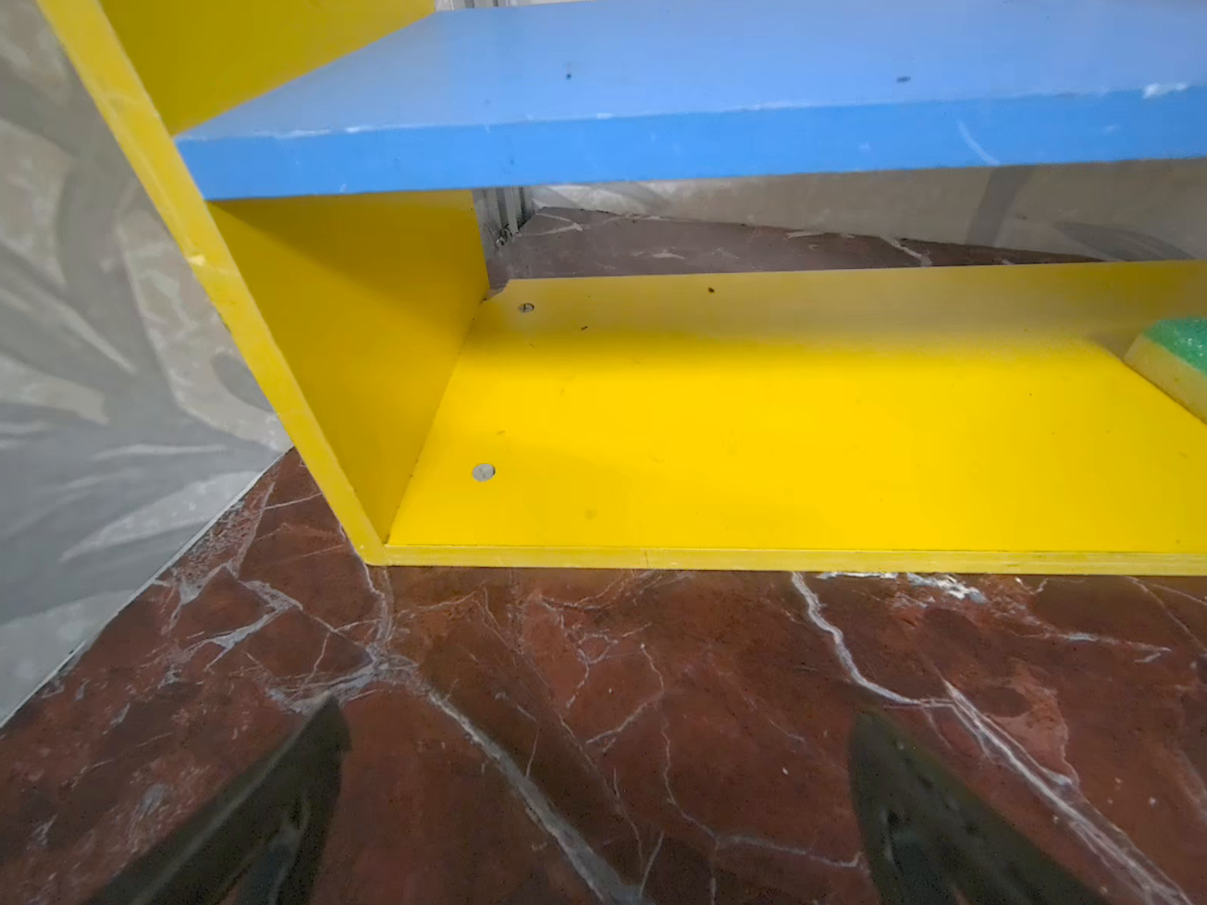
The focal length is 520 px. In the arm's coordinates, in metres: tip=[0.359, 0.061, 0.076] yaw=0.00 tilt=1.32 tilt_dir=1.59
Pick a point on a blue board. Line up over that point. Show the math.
Blue board: pixel (758, 81)
Where the gripper would land: (603, 853)
Offset right in the image ~ 0.042 m
Offset up in the image ~ 0.096 m
Image right, in the arm's axes = (cos(yaw), sin(yaw)) = (cos(0.00), sin(0.00)) = (1.000, 0.000)
Image up, in the arm's axes = (-sin(yaw), cos(yaw)) = (0.000, 1.000)
Move = offset right * image right + offset up * image up = 0.042 * (1.000, 0.000) + 0.096 * (0.000, 1.000) = (0.042, 0.096) m
Goal = tip + move = (0.359, 0.061) + (0.042, 0.096) = (0.401, 0.157) m
Length of the move = sqrt(0.042**2 + 0.096**2) = 0.105 m
Lined up before moving (within 0.02 m)? 0.105 >= 0.02, so no
